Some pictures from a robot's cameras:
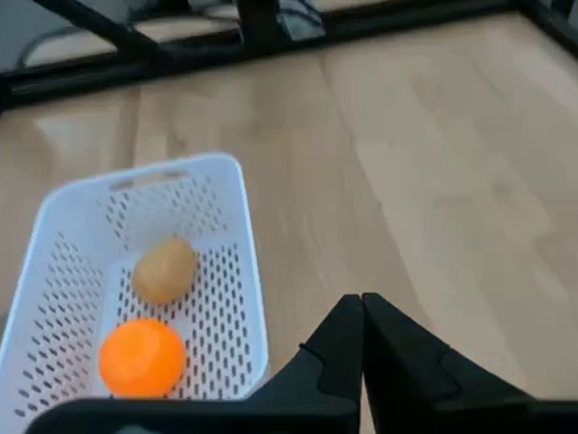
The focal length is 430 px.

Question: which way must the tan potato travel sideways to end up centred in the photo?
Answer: right

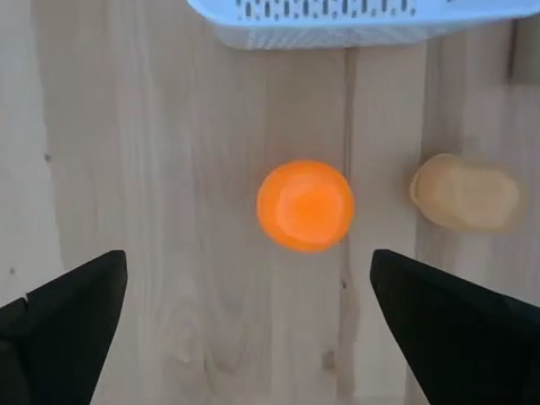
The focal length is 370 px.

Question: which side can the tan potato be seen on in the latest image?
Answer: right

